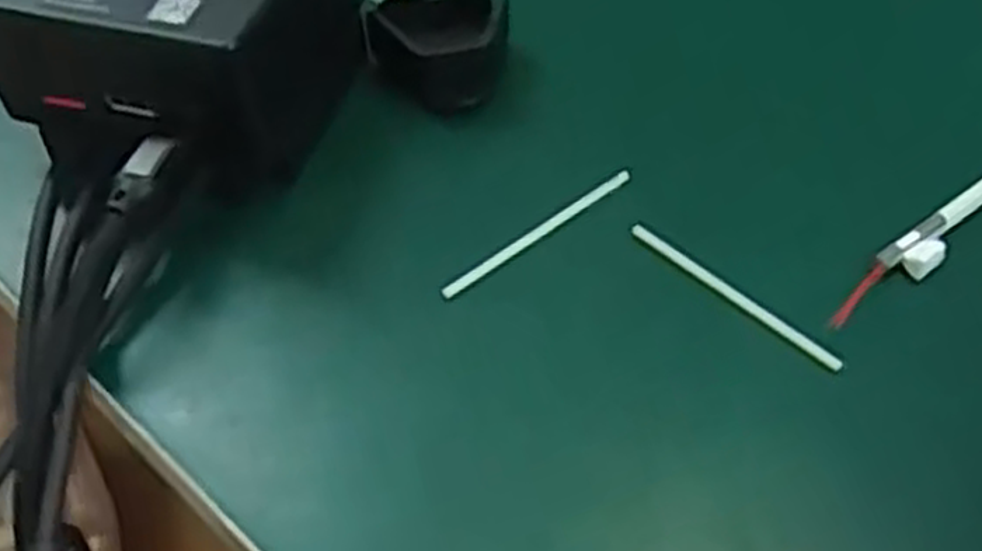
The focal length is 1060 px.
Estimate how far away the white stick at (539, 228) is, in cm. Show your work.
Opposite edges: (442, 297), (629, 172)
True size ≈ 5.6 cm
Size in pixels = √((629 - 442)² + (297 - 172)²) = 225 px
Distance from the camera = focal length × true size / size in pixels = 1060 × 5.6 / 225 = 26.4 cm
